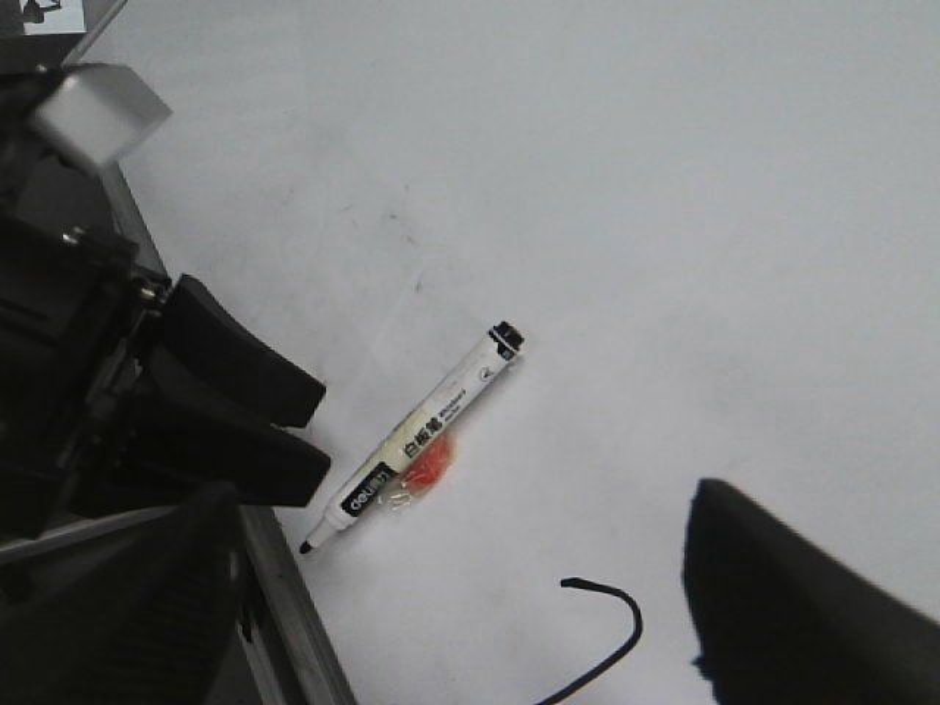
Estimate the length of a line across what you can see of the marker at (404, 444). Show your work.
Physical size ≈ 13.5 cm
Opposite edges: (300, 552), (515, 330)
Apparent size = √((515 - 300)² + (552 - 330)²) = 309 px
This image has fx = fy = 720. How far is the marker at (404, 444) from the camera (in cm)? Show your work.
Depth = focal length · physical size / apparent size = 720 · 13.5 / 309 = 31.5 cm
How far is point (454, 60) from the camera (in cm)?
40.3
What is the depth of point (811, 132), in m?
0.277
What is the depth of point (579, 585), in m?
0.265
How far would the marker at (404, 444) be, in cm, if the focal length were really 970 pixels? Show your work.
Depth = focal length · physical size / apparent size = 970 · 13.5 / 309 = 42.4 cm
